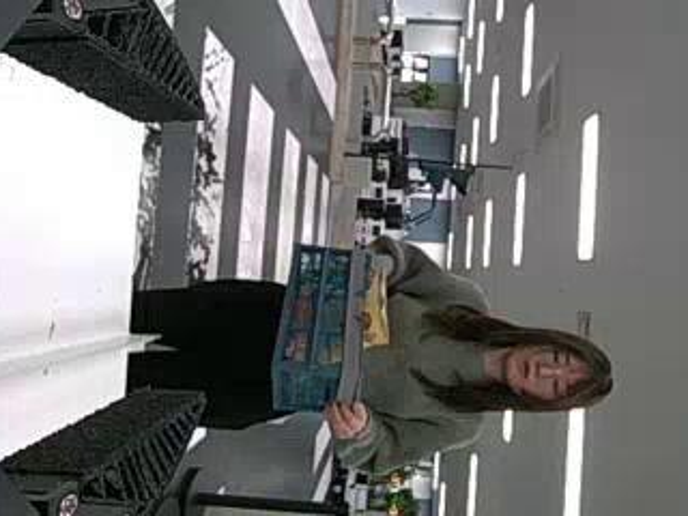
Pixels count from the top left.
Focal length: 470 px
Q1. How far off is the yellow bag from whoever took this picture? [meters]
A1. 0.9 m

